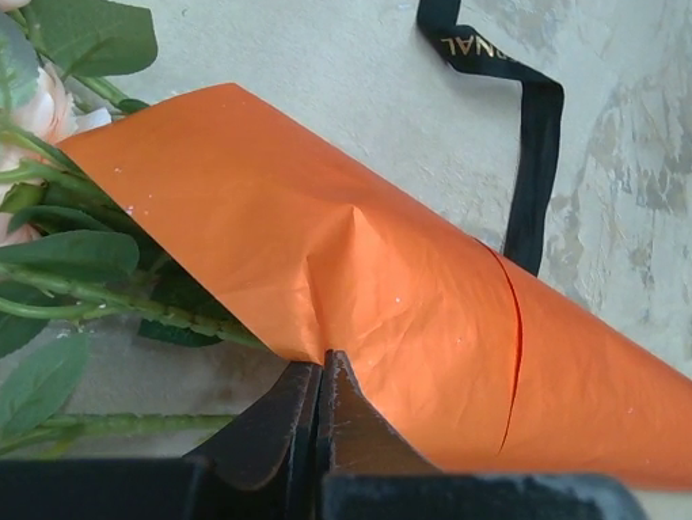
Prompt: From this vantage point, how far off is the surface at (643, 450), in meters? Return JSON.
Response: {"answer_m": 0.222}

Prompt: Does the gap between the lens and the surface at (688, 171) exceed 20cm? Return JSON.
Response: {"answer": true}

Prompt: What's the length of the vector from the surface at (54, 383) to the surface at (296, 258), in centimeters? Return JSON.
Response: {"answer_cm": 8.2}

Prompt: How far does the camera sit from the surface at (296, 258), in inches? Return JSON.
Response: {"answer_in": 5.3}

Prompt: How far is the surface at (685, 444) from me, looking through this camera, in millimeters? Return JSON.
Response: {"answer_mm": 242}

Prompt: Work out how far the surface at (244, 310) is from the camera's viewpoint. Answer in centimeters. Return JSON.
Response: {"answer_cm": 12.9}

